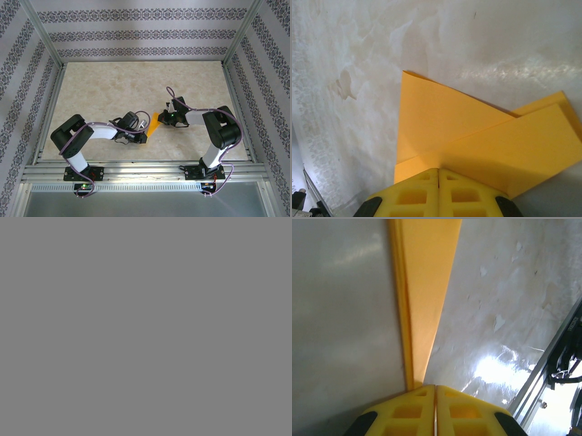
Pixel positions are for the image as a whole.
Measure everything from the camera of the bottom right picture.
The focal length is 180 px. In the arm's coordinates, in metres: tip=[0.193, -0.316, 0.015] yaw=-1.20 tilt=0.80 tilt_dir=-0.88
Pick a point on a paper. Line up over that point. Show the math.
Paper: at (423, 287)
Going straight down, the gripper lands at: (432, 392)
Offset right in the picture ≈ -0.008 m
Offset up in the picture ≈ 0.055 m
Picture right, in the arm's axes = (cos(yaw), sin(yaw)) = (cos(-1.20), sin(-1.20)) = (0.362, -0.932)
Picture up, in the arm's axes = (-sin(yaw), cos(yaw)) = (0.932, 0.362)
Move = offset right * picture right + offset up * picture up = -0.008 * (0.362, -0.932) + 0.055 * (0.932, 0.362) = (0.048, 0.027) m
Goal = tip + move = (0.193, -0.316) + (0.048, 0.027) = (0.241, -0.289) m
Length of the move = sqrt(0.048^2 + 0.027^2) = 0.055 m
Lined up to begin with (within 0.02 m)? 0.055 >= 0.02, so no
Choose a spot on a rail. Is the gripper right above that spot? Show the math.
Rail: at (546, 368)
Going straight down, the gripper lands at: (432, 392)
Offset right in the picture ≈ 0.214 m
Offset up in the picture ≈ -0.055 m (as if seen from straight overhead; perspective puts the point's pixel above the landing spot)
Picture right, in the arm's axes = (cos(yaw), sin(yaw)) = (cos(-1.20), sin(-1.20)) = (0.362, -0.932)
Picture up, in the arm's axes = (-sin(yaw), cos(yaw)) = (0.932, 0.362)
Move = offset right * picture right + offset up * picture up = 0.214 * (0.362, -0.932) + (-0.055) * (0.932, 0.362) = (0.026, -0.219) m
Goal = tip + move = (0.193, -0.316) + (0.026, -0.219) = (0.219, -0.535) m
Length of the move = sqrt(0.026^2 + (-0.219)^2) = 0.221 m
Lined up (within 0.02 m)? 0.221 >= 0.02, so no
